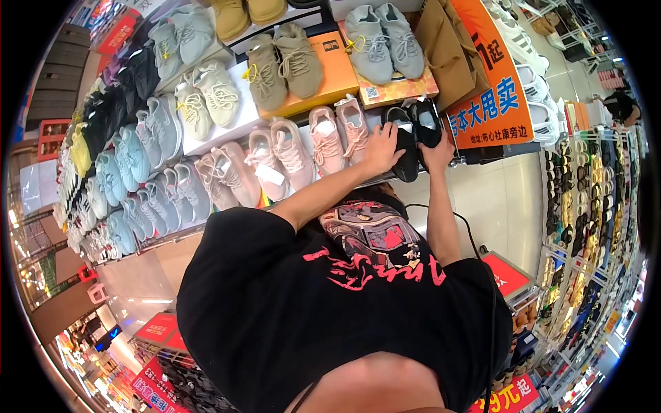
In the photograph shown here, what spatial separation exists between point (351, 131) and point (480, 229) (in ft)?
4.963

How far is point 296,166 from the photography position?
60.6 centimetres

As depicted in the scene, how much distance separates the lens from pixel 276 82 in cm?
46.2

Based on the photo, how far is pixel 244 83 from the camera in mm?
507

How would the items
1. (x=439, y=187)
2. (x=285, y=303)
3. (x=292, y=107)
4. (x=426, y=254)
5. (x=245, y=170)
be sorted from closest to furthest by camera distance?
(x=285, y=303) → (x=426, y=254) → (x=439, y=187) → (x=292, y=107) → (x=245, y=170)

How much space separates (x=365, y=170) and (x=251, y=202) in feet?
1.289

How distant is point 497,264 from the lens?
1151 millimetres

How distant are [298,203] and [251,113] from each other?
1.067ft

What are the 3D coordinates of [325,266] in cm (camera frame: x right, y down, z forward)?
(-0.8, 6.9, 23.7)

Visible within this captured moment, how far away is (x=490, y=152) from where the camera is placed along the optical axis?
1.394ft

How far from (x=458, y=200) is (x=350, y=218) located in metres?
1.411

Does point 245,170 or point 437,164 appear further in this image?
point 245,170

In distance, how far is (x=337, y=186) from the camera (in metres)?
0.444

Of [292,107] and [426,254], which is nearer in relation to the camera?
[426,254]

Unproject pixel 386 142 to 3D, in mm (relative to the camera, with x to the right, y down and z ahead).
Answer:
(139, -163, 515)

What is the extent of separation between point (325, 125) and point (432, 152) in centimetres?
29.8

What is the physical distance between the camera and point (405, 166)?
0.585 m

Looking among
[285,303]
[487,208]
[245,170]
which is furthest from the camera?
[487,208]

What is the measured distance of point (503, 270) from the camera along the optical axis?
109.6 cm

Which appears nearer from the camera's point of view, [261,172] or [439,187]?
[439,187]

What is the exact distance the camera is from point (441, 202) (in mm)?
466

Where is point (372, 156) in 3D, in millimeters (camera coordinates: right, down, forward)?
(100, -124, 514)

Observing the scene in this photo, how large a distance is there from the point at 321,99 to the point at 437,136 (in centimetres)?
34.4
